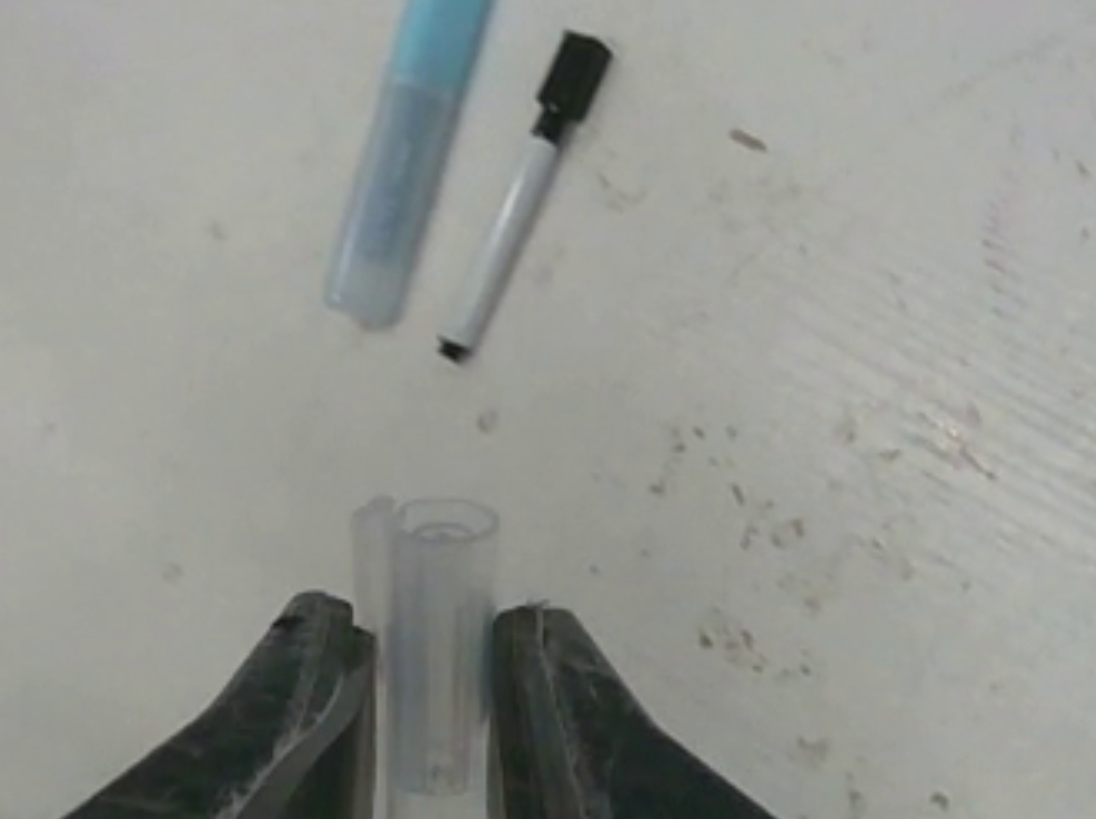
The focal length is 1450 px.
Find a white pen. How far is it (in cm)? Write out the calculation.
Position in the image: (584, 54)
Edges: (449, 356), (592, 37)
Apparent size = √((592 - 449)² + (356 - 37)²) = 350 px
True size ≈ 10.4 cm
Distance = focal length · true size / apparent size = 1450 · 10.4 / 350 = 43.1 cm
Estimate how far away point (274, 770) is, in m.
0.10
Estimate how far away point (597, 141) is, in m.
0.43
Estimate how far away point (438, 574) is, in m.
0.15
